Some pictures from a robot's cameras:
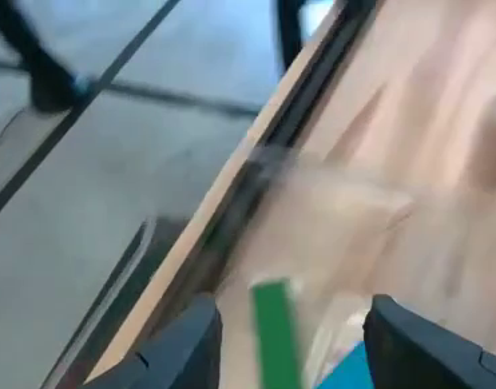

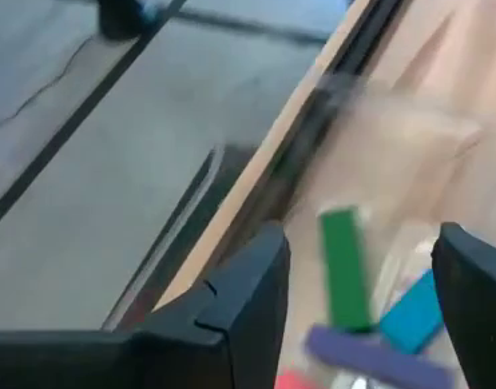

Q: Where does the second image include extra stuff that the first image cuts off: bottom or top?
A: bottom
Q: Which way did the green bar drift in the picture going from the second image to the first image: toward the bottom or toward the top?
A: toward the bottom
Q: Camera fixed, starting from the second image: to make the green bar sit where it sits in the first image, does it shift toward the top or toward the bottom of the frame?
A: toward the bottom
